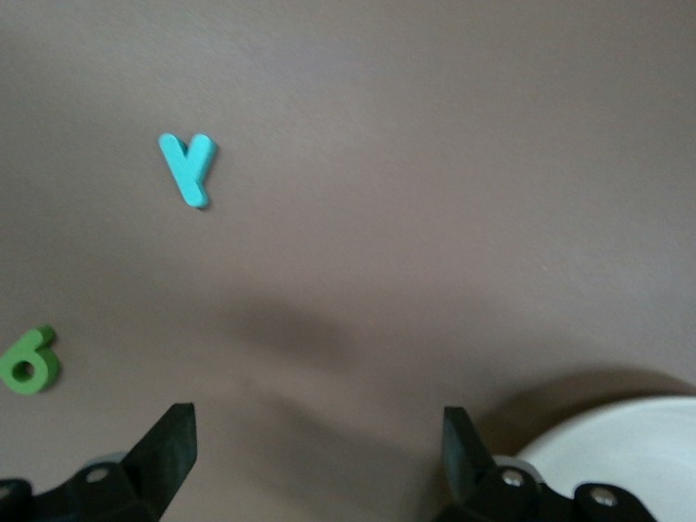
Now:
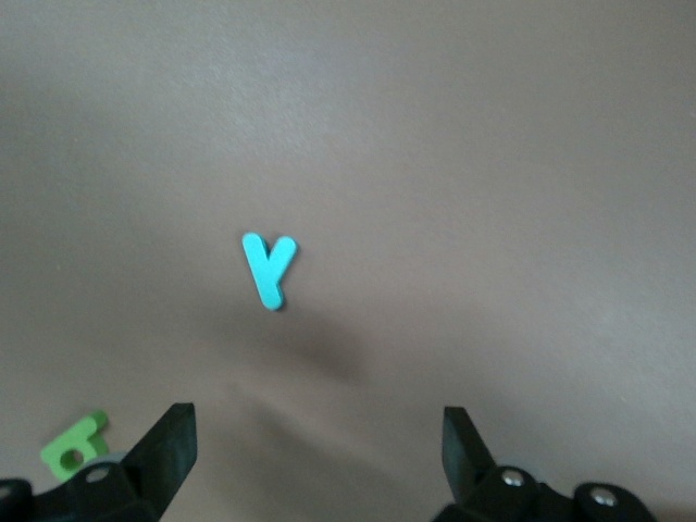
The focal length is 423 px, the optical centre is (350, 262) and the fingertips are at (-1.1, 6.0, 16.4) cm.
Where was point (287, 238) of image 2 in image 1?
[202, 136]
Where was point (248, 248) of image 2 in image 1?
[165, 149]
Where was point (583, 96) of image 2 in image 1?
out of view
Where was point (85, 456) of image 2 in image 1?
[36, 369]
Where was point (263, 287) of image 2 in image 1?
[184, 185]
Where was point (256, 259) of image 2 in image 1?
[174, 158]
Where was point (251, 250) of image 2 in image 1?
[169, 150]
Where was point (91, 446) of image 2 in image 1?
[41, 357]
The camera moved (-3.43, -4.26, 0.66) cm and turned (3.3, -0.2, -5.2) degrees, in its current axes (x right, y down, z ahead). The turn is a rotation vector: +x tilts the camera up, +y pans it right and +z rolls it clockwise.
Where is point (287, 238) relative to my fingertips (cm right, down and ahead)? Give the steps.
Match in image 1: (202, 136)
Lens distortion: small
With the camera's turn undone = (202, 136) rotated by (-3.3, 0.2, 5.2) degrees = (217, 150)
Shift in y = 150 − 238 = -88 px
Pixels from centre = 150 − 262 = -112 px
Depth = (focal length × move down − pixels from centre × move ahead) ÷ shift = (423 × (-4.26) − (-112) × 0.66) ÷ (-88) = (-1801.98 − (-73.92)) ÷ (-88) = -1728.06 ÷ (-88) = 19.6 cm
Right of the camera = (x − centre x) × depth ÷ focal length = (287 − 350) × 19.6 ÷ 423 = -2.9 cm
Down from the camera = (y − centre y) × depth ÷ focal length = (238 − 262) × 19.6 ÷ 423 = -1.1 cm
From the fingertips = (right, down, depth) − fingertips = (-2.9, -1.1, 19.6) − (-1.1, 6.0, 16.4) = (-1.8, -7.1, 3.2) cm
Would the fingertips close on that exact spot? no
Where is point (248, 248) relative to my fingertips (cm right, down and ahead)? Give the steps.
Match in image 1: (165, 149)
Lens distortion: small
With the camera's turn undone = (165, 149) rotated by (-3.3, 0.2, 5.2) degrees = (179, 159)
Shift in y = 159 − 248 = -89 px
Pixels from centre = 159 − 262 = -103 px
Depth = (focal length × move down − pixels from centre × move ahead) ÷ shift = (423 × (-4.26) − (-103) × 0.66) ÷ (-89) = (-1801.98 − (-67.98)) ÷ (-89) = -1734 ÷ (-89) = 19.5 cm
Right of the camera = (x − centre x) × depth ÷ focal length = (248 − 350) × 19.5 ÷ 423 = -4.7 cm
Down from the camera = (y − centre y) × depth ÷ focal length = (248 − 262) × 19.5 ÷ 423 = -0.6 cm
From the fingertips = (right, down, depth) − fingertips = (-4.7, -0.6, 19.5) − (-1.1, 6.0, 16.4) = (-3.6, -6.6, 3.1) cm
Would the fingertips close on that exact spot? no
